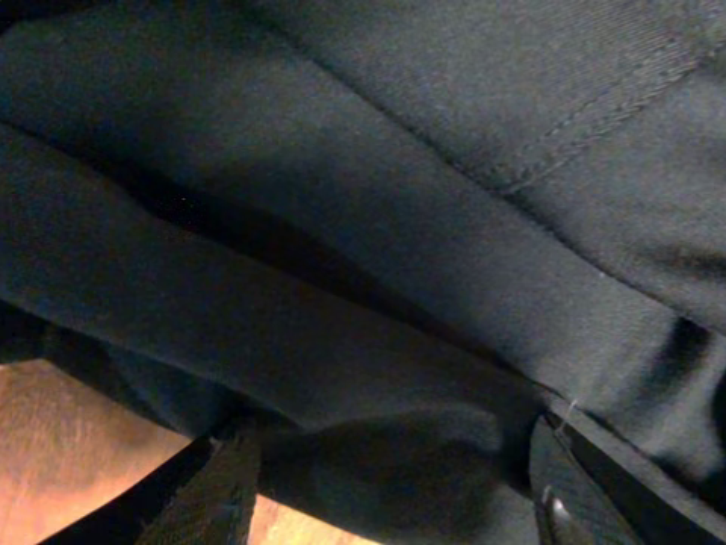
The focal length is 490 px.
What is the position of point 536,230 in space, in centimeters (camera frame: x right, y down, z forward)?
(3.2, -0.8, 8.9)

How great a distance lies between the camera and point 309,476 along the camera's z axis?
0.105m

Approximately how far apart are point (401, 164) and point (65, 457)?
0.098 m

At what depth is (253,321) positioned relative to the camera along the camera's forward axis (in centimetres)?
9.2

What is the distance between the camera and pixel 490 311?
9.4 cm

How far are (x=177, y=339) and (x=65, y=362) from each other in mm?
34

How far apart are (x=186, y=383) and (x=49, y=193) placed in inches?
1.68

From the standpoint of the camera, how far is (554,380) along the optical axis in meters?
0.097

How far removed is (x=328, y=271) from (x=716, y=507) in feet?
0.308

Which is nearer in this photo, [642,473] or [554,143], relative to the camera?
[554,143]

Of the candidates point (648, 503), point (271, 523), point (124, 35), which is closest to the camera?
point (648, 503)

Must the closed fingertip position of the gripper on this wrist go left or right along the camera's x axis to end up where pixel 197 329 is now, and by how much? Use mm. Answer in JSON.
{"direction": "left", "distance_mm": 36}

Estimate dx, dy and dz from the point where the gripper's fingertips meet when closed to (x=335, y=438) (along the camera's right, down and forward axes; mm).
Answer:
(-12, 0, 8)

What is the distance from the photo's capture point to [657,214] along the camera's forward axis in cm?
7.2

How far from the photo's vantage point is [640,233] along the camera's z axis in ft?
0.240

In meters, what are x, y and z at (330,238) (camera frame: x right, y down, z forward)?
(-0.006, -0.006, 0.094)

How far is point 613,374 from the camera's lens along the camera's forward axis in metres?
0.096

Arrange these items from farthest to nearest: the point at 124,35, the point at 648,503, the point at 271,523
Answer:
the point at 271,523 > the point at 124,35 > the point at 648,503

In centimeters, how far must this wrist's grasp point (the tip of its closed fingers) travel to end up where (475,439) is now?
1.8

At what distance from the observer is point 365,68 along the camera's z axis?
72mm

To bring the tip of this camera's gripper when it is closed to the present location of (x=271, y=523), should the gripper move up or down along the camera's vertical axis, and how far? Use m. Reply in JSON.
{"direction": "down", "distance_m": 0.021}

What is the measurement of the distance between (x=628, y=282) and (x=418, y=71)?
0.047 m

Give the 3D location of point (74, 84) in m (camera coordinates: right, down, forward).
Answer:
(-0.049, -0.032, 0.086)

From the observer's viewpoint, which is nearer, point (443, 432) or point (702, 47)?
point (702, 47)

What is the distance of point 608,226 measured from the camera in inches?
2.89

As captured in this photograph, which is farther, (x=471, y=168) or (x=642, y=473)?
(x=642, y=473)

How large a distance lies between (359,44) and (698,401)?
0.307ft
